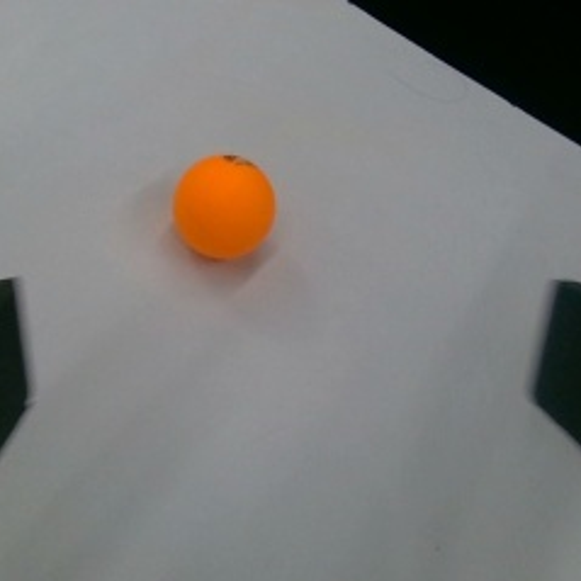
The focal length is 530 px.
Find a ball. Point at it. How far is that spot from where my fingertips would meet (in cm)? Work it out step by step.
Where the fingertips would meet: at (271, 321), depth ≈ 11.2 cm
Ball: at (224, 207), depth ≈ 19.3 cm
Ahead = object depth − fingertip depth = 19.3 − 11.2 = 8.1 cm
Right of the fingertips ≈ -0.9 cm
Down from the fingertips ≈ -3.7 cm
Straight-line distance = √(ahead² + right² + down²) = √(8.1² + (-0.9)² + (-3.7)²) = 9.0 cm
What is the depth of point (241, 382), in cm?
19.2
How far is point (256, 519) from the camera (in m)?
0.169
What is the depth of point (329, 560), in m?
0.167
